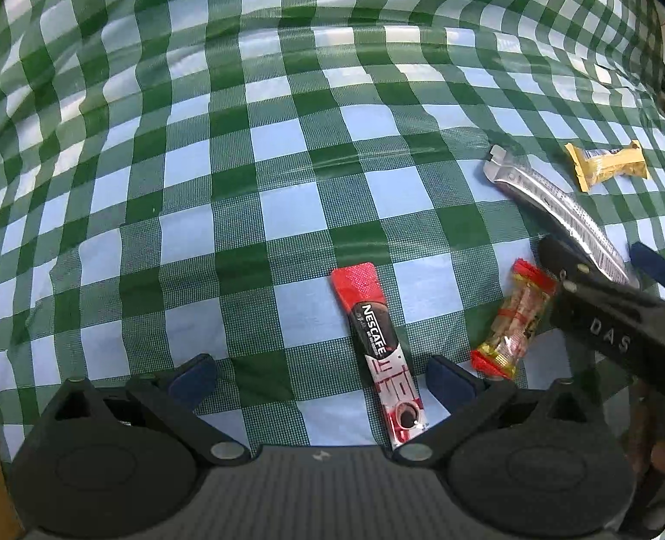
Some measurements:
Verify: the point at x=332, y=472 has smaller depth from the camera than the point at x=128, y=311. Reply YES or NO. YES
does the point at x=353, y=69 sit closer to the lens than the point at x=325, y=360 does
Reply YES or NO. NO
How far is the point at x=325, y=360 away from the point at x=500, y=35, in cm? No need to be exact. 35 centimetres
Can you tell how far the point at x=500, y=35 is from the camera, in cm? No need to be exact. 23 centimetres
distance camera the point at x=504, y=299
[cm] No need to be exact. 15 centimetres
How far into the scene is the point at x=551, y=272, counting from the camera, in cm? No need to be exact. 16 centimetres
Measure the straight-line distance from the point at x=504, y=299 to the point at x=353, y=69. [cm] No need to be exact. 20 centimetres
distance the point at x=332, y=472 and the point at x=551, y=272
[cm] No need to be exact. 17 centimetres
